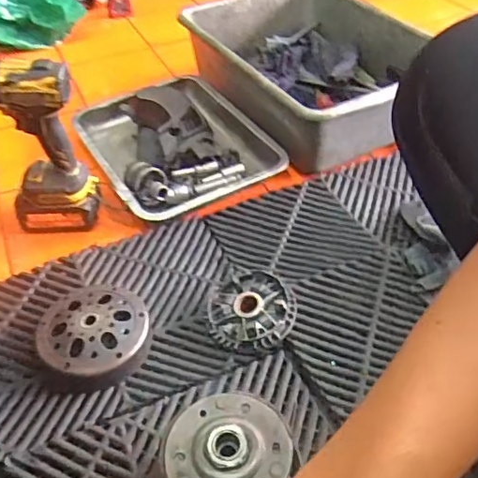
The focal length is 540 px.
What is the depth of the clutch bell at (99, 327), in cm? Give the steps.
Endpoints: (35, 333), (150, 333)
Real span ≈ 13.9 cm
Span in pixels = 150 − 35 = 115 px
Depth = focal length × real span / span in pixels = 540 × 13.9 / 115 = 65.3 cm
